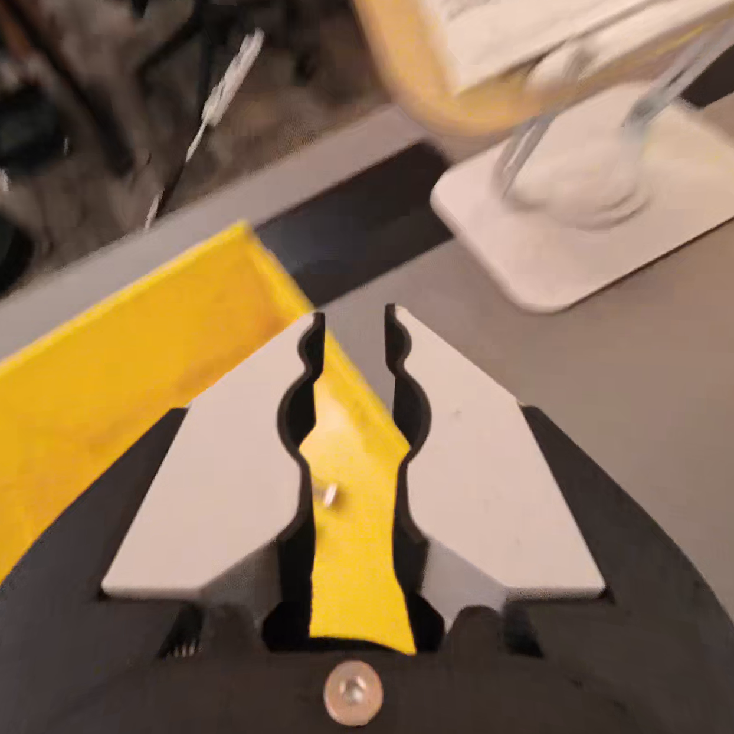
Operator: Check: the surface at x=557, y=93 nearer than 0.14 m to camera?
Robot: no
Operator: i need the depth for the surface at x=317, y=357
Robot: The surface at x=317, y=357 sits about 0.125 m away.
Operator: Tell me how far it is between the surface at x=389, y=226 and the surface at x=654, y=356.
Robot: roughly 0.232 m
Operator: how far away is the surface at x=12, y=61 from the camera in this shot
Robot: Somewhere near 1.965 m.
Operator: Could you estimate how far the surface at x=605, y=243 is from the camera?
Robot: 0.374 m, roughly.
